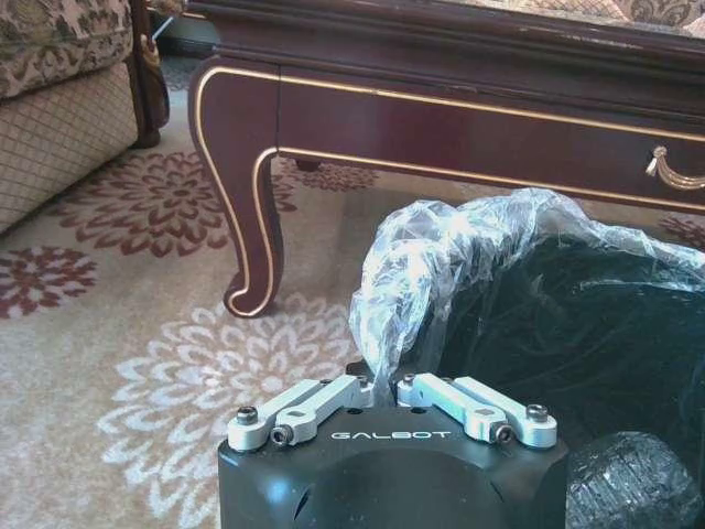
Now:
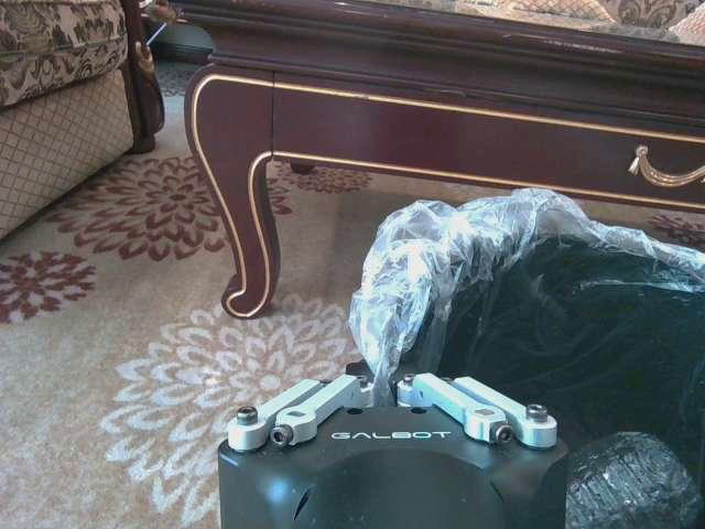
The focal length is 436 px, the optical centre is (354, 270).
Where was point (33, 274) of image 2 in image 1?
[33, 269]
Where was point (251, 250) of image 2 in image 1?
[255, 248]
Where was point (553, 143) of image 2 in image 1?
[568, 143]
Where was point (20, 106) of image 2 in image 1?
[22, 98]
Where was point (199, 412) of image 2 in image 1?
[199, 413]
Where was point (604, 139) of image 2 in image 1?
[620, 139]
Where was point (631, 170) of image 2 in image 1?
[648, 171]
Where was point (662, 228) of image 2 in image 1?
[674, 231]
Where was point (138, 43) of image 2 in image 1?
[143, 36]
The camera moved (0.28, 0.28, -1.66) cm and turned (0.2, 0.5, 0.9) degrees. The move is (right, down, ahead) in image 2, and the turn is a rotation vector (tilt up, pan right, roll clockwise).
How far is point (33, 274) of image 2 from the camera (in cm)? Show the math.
In image 1: (33, 269)
Lens distortion: small
Without the rotation = (33, 269) rotated by (-0.2, -0.5, -0.9) degrees = (27, 276)
Parallax in x = 27 - 33 = -6 px, too small to triangulate
Depth by eye ~ 80.4 cm
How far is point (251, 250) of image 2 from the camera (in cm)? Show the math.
In image 1: (255, 248)
Lens distortion: small
Without the rotation = (255, 248) rotated by (-0.2, -0.5, -0.9) degrees = (251, 251)
Parallax in y = 251 - 250 = 1 px, too small to triangulate
Depth by eye ~ 69.2 cm
